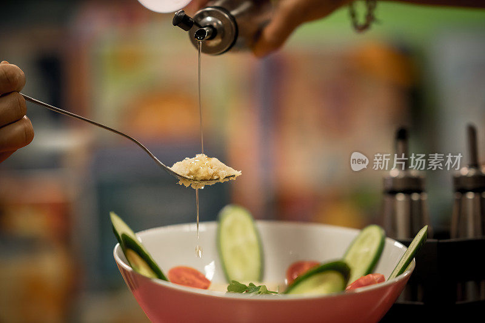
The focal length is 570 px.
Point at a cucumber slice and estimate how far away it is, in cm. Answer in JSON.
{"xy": [239, 245], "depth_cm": 47.4}
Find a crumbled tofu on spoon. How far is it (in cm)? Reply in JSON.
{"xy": [204, 171], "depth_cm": 45.9}
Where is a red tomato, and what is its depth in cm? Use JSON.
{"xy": [188, 277], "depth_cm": 45.0}
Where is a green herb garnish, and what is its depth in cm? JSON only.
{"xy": [248, 288], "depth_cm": 39.5}
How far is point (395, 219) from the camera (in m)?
0.472
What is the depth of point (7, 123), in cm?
41.7
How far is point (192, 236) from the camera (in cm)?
46.7
